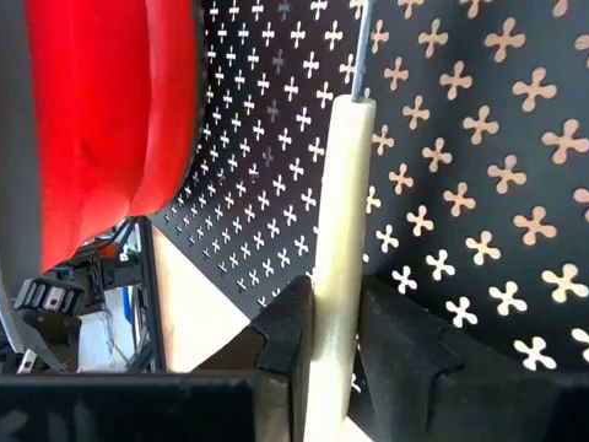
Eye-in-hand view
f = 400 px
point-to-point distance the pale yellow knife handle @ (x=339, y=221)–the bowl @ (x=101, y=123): 8.5 centimeters
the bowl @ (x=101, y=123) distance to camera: 12.5 centimeters
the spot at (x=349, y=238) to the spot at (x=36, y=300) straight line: 39.3 centimeters
